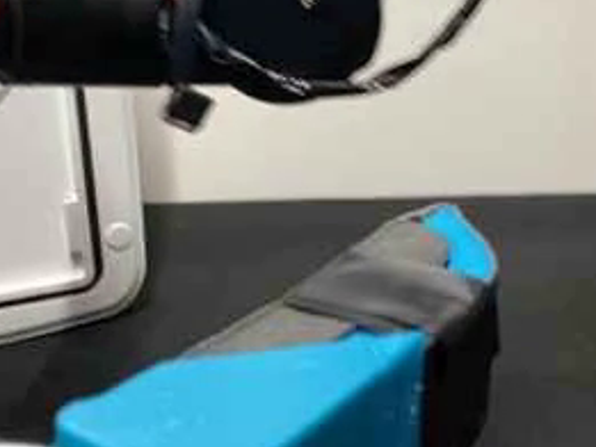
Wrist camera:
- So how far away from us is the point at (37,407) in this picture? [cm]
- The camera is 54.4 centimeters from the point at (37,407).
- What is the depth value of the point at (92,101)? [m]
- Approximately 0.587 meters.
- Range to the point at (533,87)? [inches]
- Approximately 29.8 inches.
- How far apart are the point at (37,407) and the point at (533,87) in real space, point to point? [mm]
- Roughly 425 millimeters in a straight line.
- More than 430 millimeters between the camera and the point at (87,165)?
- yes
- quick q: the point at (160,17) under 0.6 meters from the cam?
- yes
